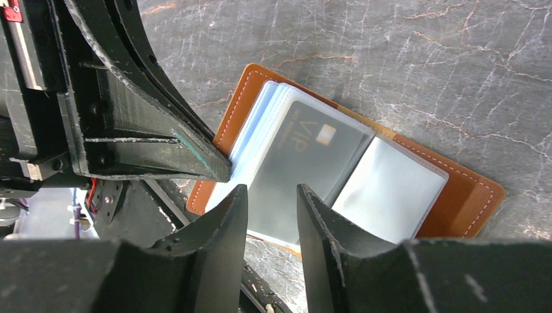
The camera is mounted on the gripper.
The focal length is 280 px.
Q: From the tips of the fingers, how far is it to the brown leather bifold card holder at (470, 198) (centimeters)?
A: 9.7 cm.
Q: how far away is the dark grey card from the camera in this shot
I need it in centimeters.
A: 15.9 cm.
Q: The gripper needs to line up with the dark grey card; what side-to-side move does that take (centimeters)?
A: 2.3 cm right.
